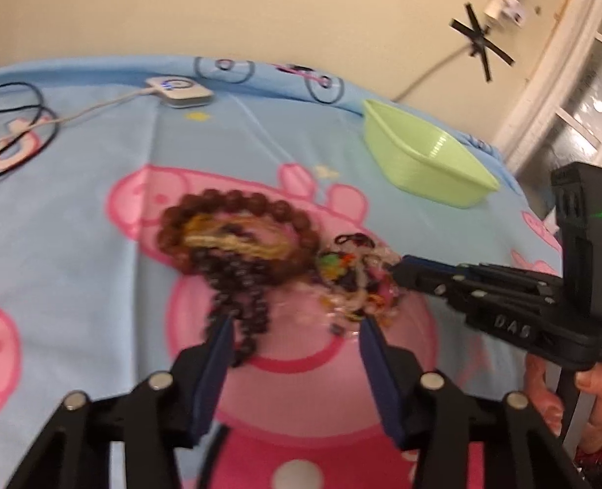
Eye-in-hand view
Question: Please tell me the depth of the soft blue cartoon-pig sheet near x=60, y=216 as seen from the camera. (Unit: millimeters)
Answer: I'd estimate 157 mm.

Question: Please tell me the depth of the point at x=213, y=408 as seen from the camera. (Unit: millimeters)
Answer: I'd estimate 81 mm.

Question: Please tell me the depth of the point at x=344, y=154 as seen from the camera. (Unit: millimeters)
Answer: I'd estimate 345 mm.

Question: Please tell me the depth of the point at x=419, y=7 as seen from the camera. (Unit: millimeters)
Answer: I'd estimate 375 mm.

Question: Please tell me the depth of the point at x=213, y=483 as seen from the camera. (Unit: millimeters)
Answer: I'd estimate 97 mm.

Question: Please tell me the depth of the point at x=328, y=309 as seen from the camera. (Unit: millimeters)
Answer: I'd estimate 182 mm.

